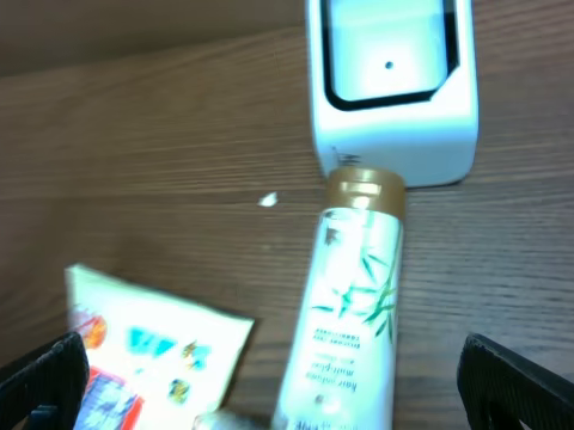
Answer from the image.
### Tell me which of the tube located at (352, 298) and the point at (278, 152) sits nearer to the lens. Use a full sentence.
Between the point at (278, 152) and the tube located at (352, 298), the nearer to the camera turns out to be the tube located at (352, 298).

### Find the depth of the point at (55, 44). Use a full sentence.
The point at (55, 44) lies at roughly 41.4 cm from the camera.

### How much distance separates the camera from the scanner located at (394, 83)? Use a full sentence.
Measured from the camera, the scanner located at (394, 83) is 21.8 cm away.

### How far back from the lens is the point at (443, 152)? Use a full sentence.
From where the picture was taken, the point at (443, 152) is about 22.6 cm away.

### What depth would a depth sensor at the camera report for the point at (482, 133)? Use a full sentence.
The z-distance from the camera to the point at (482, 133) is 26.6 cm.

### In terms of distance to the camera, which is greater: the point at (275, 222) or the point at (13, 281)? Use a full sentence.
Given the point at (275, 222) and the point at (13, 281), the farther one from the lens is the point at (13, 281).

### what depth is the point at (233, 112) at
Use a full sentence.
Measured from the camera, the point at (233, 112) is 33.7 cm away.

### I need the actual distance from the tube located at (352, 298) to the scanner located at (394, 83), not the on-screen one. Use a full sentence.
distance from the tube located at (352, 298) to the scanner located at (394, 83) is roughly 12.1 cm

